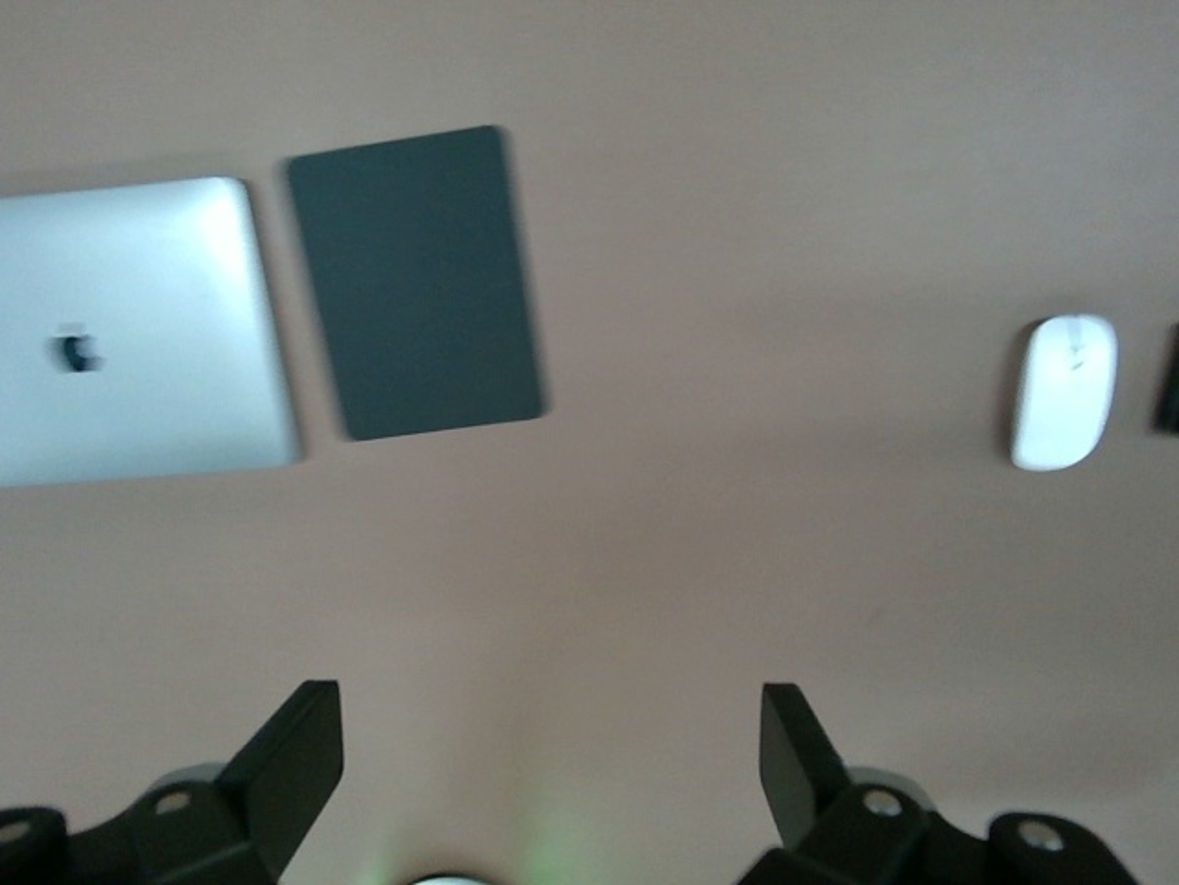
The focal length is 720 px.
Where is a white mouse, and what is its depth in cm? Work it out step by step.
Location: (1071, 364)
Opposite edges: (1052, 470), (1078, 315)
Apparent size = sqrt((1078 - 1052)**2 + (470 - 315)**2) = 157 px
Physical size ~ 11.2 cm
Distance from the camera = focal length * physical size / apparent size = 720 * 11.2 / 157 = 51.4 cm
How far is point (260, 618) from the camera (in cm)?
59.7
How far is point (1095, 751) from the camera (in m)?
0.612
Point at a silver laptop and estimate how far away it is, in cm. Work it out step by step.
Location: (140, 364)
Opposite edges: (129, 186), (150, 474)
Apparent size = sqrt((150 - 129)**2 + (474 - 186)**2) = 289 px
Physical size ~ 21.5 cm
Distance from the camera = focal length * physical size / apparent size = 720 * 21.5 / 289 = 53.6 cm
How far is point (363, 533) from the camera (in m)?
0.573
